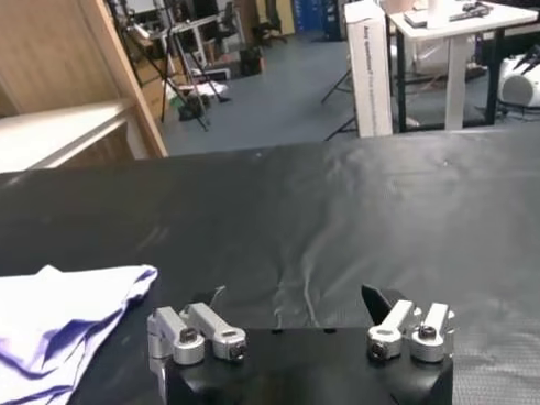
Q1. From the camera, how far is the point at [506, 387]? Round it.
A1. 22 cm

Q2. Which is nearer to us in this shot, the point at [167, 83] or the point at [288, 298]?
A2. the point at [288, 298]

Q3. farther from camera: the point at [222, 102] or the point at [219, 250]?
A3. the point at [222, 102]

Q4. Depth of the point at [100, 152] from the viewer? Round it.
A4. 134 cm

Q5. If I'm looking through this camera, how far away is the point at [428, 359]? Round it.
A5. 14 cm

Q6. Using depth, how far is the point at [222, 102] from the point at [100, 152]? Round it.
A6. 292 cm

Q7. Measure the point at [167, 83] to the point at [219, 250], straight line. Round it.
A7. 379 cm

